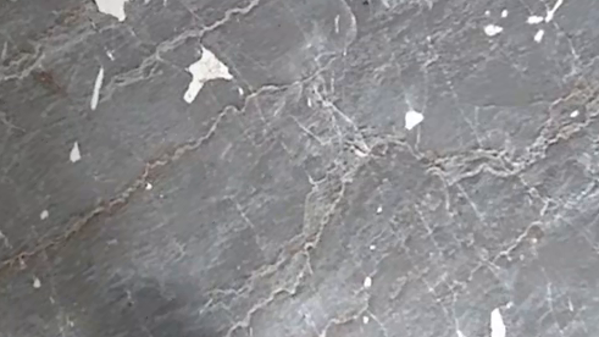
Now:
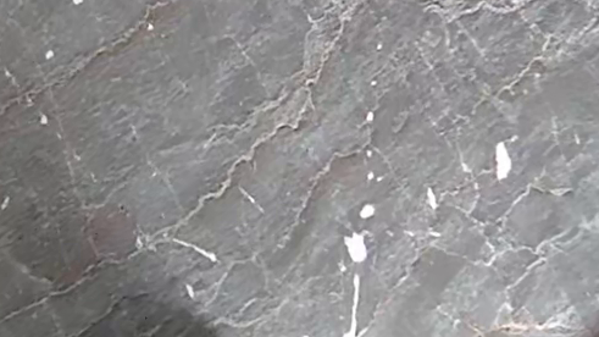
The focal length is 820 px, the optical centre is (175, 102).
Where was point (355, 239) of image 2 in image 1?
out of view
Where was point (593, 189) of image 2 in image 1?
out of view
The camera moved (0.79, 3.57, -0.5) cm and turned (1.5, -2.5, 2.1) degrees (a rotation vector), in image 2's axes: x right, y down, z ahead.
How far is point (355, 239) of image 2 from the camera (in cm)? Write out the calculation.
Same point in image 1: out of view, so can't triangulate
Depth by eye ≈ 17.2 cm
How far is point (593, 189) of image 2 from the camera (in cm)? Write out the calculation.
Same point in image 1: out of view, so can't triangulate
Depth by eye ≈ 17.8 cm
